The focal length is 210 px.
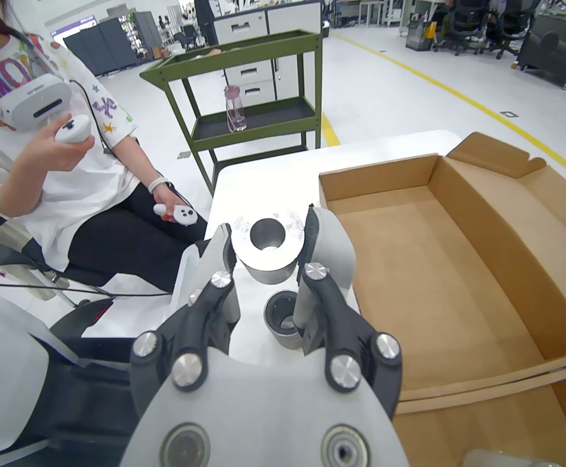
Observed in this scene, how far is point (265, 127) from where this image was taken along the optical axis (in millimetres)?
1017

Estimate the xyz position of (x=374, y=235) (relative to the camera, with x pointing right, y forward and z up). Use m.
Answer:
(0.161, 0.341, -0.019)

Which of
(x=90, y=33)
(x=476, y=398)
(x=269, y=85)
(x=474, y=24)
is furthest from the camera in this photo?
(x=90, y=33)

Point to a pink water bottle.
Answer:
(235, 108)

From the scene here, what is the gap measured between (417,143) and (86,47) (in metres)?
7.254

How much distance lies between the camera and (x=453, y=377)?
0.206m

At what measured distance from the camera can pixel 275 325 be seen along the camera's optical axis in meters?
0.223

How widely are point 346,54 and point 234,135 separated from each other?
353.4cm

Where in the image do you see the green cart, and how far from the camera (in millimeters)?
(246, 50), 767 millimeters

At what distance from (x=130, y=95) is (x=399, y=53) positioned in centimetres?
458.8

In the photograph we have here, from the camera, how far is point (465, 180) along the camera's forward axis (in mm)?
297

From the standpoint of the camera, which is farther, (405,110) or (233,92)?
(405,110)

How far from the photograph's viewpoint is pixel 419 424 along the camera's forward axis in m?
0.190

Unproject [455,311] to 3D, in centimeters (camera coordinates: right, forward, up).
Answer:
(22.3, 24.6, -10.8)

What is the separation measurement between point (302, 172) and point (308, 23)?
4.651ft

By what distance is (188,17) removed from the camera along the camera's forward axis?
449.3 centimetres

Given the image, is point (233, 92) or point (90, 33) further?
point (90, 33)

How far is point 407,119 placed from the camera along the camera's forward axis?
1.706 metres

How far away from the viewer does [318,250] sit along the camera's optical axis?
3.98 inches
